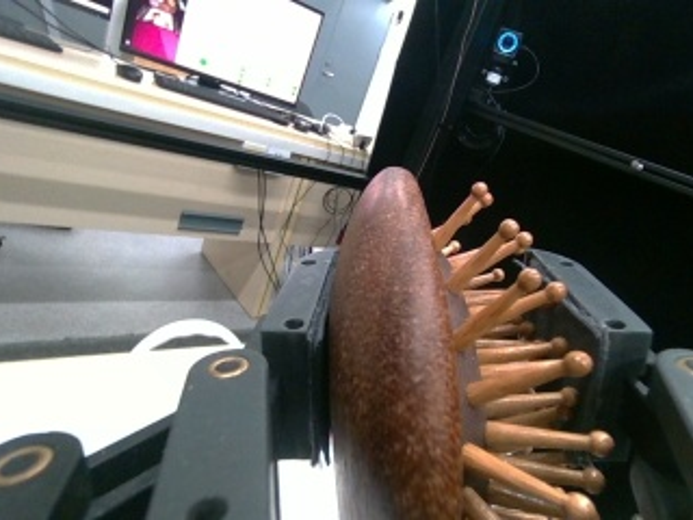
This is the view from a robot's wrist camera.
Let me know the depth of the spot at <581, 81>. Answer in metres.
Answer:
1.23 meters
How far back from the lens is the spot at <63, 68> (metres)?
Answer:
1.20 meters
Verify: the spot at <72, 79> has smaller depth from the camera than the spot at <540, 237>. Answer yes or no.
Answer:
yes
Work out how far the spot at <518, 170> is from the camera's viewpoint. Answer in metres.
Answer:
1.40 meters
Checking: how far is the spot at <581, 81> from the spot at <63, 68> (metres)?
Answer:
1.33 meters
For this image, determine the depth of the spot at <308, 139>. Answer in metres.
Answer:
1.63 meters
